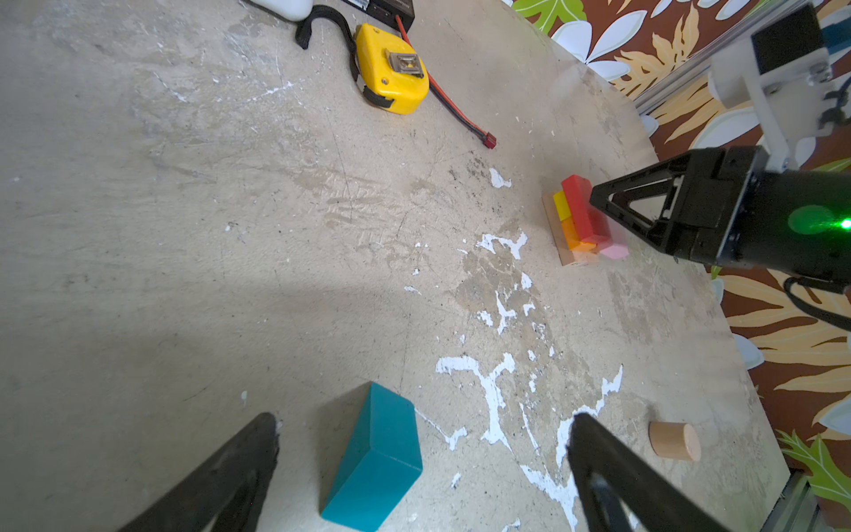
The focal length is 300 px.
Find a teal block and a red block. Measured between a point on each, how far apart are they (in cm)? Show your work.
Teal block: pixel (379, 471), depth ≈ 13.1 cm
Red block: pixel (589, 220), depth ≈ 27.8 cm
Difference in the image plane ≈ 21.3 cm
Depth difference = 27.8 − 13.1 = 14.7 cm
Total distance = √(difference in the image plane² + depth difference²) = √(21.3² + 14.7²) = 25.9 cm
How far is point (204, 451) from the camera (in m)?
0.121
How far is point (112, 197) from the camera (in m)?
0.131
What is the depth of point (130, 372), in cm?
11.7
